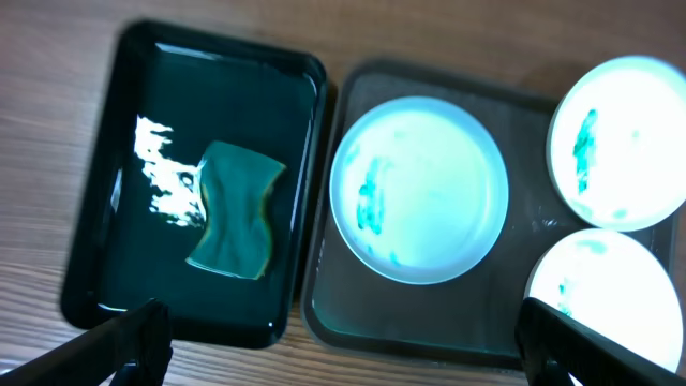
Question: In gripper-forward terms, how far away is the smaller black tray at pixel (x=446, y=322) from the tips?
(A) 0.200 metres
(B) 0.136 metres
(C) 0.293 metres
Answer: A

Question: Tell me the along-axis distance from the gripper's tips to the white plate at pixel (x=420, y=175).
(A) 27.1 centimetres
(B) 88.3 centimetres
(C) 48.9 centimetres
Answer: A

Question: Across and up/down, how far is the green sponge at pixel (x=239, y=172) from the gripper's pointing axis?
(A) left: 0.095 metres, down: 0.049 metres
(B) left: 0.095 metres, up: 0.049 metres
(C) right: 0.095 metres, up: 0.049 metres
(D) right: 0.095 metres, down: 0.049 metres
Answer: A

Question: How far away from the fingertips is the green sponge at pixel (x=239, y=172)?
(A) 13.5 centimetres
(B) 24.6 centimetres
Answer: B

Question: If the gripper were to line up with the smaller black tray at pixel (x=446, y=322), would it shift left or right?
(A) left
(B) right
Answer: B

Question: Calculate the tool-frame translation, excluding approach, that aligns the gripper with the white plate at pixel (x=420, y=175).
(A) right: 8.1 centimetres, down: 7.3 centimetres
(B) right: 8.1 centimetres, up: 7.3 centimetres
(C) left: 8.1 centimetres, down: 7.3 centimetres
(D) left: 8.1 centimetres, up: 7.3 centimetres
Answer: A

